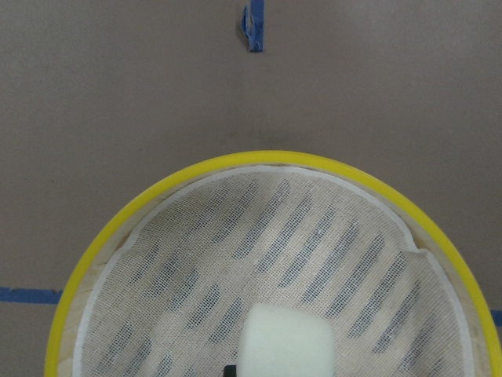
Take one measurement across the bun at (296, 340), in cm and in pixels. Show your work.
True span ≈ 3.2 cm
Edge pixels: (240, 340), (333, 340)
Apparent span = 333 - 240 = 93 px
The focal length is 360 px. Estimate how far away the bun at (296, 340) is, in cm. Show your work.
Distance from the camera = focal length * true span / apparent span = 360 * 3.2 / 93 = 12.4 cm
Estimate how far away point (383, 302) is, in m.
0.204
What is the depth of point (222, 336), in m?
0.211
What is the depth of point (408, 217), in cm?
18.1
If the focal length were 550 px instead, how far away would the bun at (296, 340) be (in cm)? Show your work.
Distance from the camera = focal length * true span / apparent span = 550 * 3.2 / 93 = 18.9 cm
